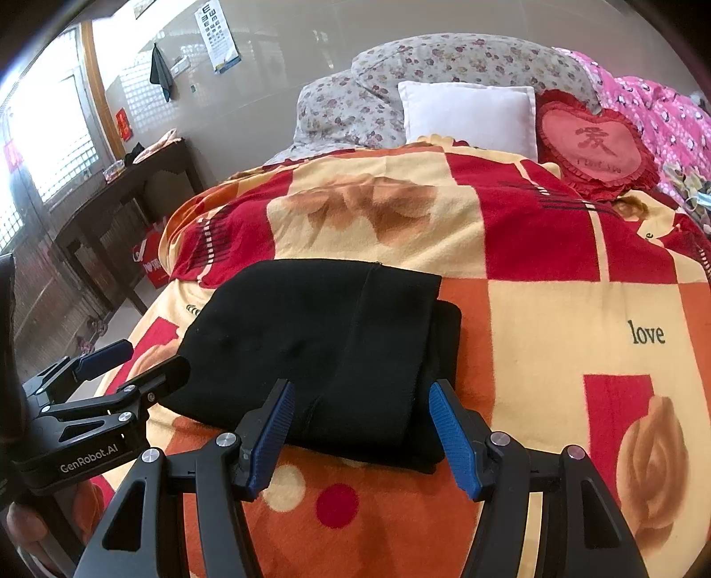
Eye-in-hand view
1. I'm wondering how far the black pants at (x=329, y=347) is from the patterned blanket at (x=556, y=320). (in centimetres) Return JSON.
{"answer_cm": 19}
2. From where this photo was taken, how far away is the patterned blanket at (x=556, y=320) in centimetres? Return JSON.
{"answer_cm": 20}
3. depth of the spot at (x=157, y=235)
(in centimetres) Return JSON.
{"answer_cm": 127}
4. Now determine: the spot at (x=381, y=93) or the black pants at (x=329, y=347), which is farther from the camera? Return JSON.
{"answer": "spot at (x=381, y=93)"}
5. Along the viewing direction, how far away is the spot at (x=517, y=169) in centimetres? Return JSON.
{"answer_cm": 35}
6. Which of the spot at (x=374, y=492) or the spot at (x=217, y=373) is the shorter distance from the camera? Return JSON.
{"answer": "spot at (x=374, y=492)"}
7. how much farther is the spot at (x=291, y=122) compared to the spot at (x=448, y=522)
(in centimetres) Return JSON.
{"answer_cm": 93}
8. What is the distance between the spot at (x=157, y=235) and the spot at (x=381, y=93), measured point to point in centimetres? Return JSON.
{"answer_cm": 143}
